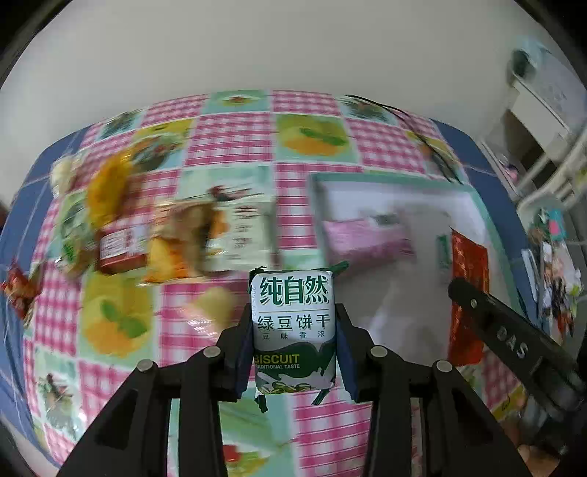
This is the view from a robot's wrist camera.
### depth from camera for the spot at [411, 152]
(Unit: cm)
It's roughly 31.6 cm from the lens.

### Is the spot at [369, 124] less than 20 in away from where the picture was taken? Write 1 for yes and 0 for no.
1

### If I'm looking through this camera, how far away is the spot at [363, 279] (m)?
Roughly 0.216 m.

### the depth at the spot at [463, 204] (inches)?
It's about 11.3 in away.

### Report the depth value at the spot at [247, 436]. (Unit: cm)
Estimated at 14.5 cm.

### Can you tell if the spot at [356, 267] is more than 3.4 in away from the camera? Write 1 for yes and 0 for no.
1

